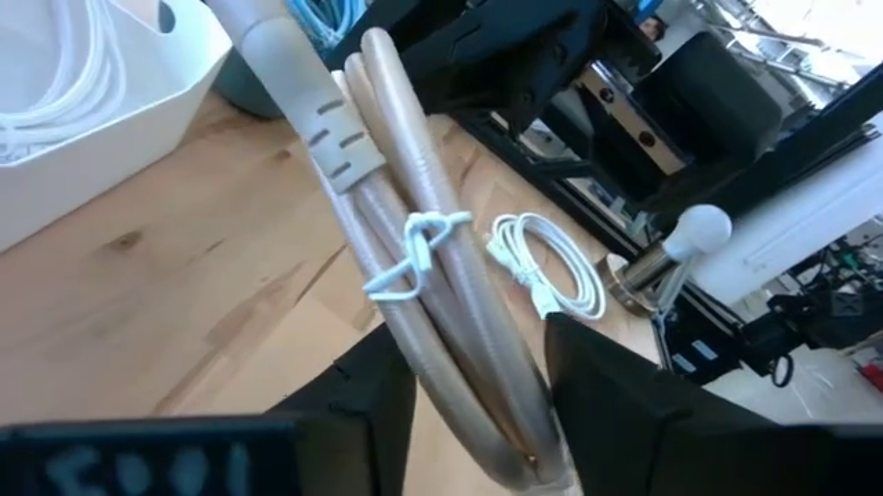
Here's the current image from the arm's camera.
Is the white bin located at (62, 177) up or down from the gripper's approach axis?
up
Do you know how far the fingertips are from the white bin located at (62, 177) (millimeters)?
194
